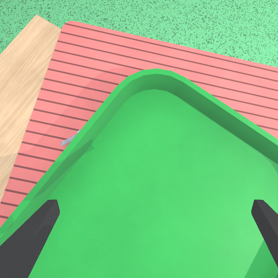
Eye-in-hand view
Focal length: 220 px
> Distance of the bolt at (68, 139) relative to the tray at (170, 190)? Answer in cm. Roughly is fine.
~12 centimetres.
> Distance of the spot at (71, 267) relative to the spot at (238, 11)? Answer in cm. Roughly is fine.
~131 centimetres.
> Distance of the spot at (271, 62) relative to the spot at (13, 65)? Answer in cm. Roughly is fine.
~115 centimetres.
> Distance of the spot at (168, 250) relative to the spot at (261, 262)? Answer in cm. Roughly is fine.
~10 centimetres.
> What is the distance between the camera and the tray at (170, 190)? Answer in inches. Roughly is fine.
~9 inches.
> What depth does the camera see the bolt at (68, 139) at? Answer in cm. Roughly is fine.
~25 centimetres.
